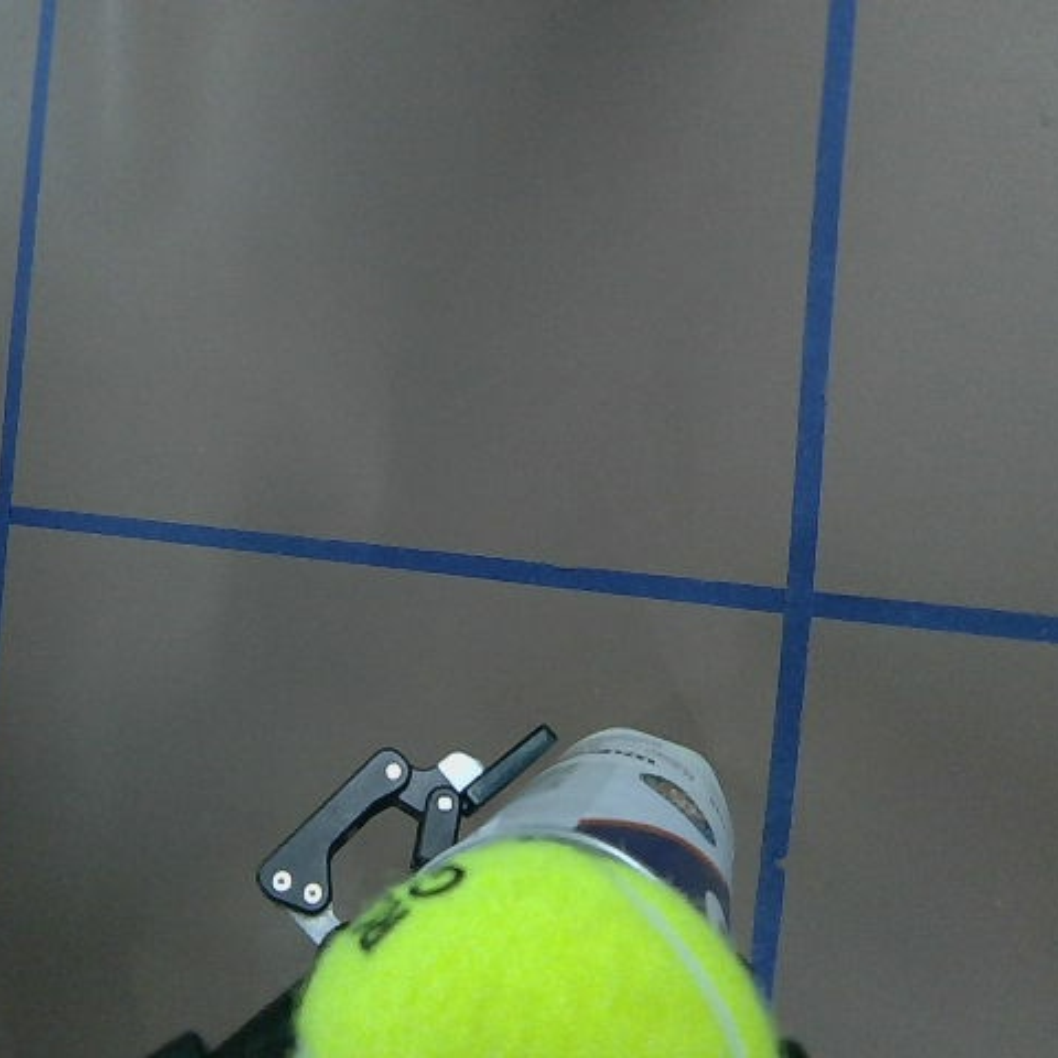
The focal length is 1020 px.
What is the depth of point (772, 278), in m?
0.406
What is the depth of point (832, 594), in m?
0.396
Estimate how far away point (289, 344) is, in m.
0.483
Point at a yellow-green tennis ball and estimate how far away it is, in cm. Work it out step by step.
Position in the image: (521, 948)
Edges: (327, 948), (730, 948)
Span in pixels = 730 − 327 = 403 px
True span ≈ 5.8 cm
Depth = focal length × true span ÷ span in pixels = 1020 × 5.8 ÷ 403 = 14.7 cm
